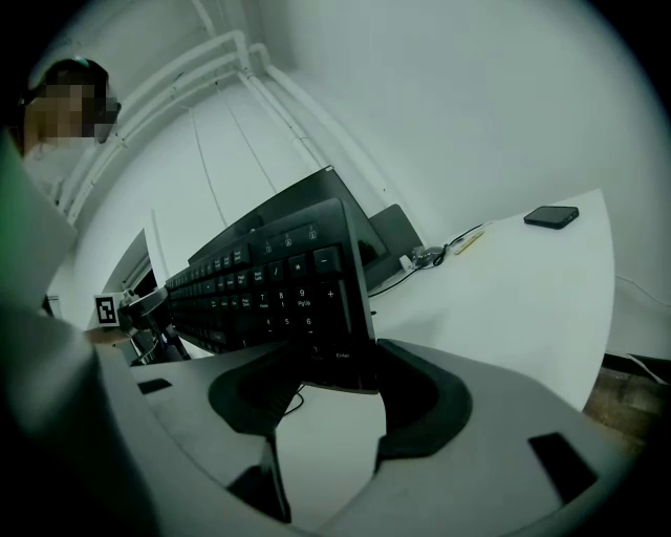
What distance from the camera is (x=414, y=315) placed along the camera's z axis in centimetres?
29.3

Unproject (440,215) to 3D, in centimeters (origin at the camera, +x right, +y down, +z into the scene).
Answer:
(50.1, -23.2, 66.5)

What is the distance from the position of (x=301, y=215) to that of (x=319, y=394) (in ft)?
0.889

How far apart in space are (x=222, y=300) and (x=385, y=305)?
1.280 feet

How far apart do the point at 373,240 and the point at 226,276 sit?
42.9cm

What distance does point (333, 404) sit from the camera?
0.597 ft

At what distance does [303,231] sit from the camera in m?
0.101

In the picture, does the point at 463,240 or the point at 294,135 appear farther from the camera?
the point at 294,135

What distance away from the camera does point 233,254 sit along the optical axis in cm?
11.4

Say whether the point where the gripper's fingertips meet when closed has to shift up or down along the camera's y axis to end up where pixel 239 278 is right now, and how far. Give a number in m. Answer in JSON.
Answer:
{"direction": "up", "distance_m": 0.041}

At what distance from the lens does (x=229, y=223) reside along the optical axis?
0.703 metres

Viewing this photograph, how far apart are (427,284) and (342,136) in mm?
800

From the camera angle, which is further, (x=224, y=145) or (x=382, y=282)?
(x=224, y=145)

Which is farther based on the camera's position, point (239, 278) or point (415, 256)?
point (415, 256)

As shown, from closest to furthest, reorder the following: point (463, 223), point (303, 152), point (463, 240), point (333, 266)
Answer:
point (333, 266), point (463, 240), point (463, 223), point (303, 152)

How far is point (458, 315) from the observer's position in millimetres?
210

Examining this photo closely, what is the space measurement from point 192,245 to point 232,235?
471 mm

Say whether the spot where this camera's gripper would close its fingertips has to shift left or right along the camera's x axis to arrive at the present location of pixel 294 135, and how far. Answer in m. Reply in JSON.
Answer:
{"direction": "left", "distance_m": 0.211}

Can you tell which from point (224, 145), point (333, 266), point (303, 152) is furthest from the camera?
point (224, 145)

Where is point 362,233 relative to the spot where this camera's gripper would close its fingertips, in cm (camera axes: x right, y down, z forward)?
(8.7, -14.8, 37.8)

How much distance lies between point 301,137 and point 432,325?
0.937 meters

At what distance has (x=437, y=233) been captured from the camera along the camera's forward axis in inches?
26.55

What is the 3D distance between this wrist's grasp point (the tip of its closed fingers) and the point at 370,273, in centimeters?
50.4

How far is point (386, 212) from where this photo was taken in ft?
1.981

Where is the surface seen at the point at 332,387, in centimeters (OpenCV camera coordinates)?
(-0.3, 8.2, 9.0)

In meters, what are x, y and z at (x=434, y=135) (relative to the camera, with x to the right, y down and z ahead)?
(0.364, -0.477, 0.438)

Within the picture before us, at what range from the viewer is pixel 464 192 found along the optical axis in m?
0.485
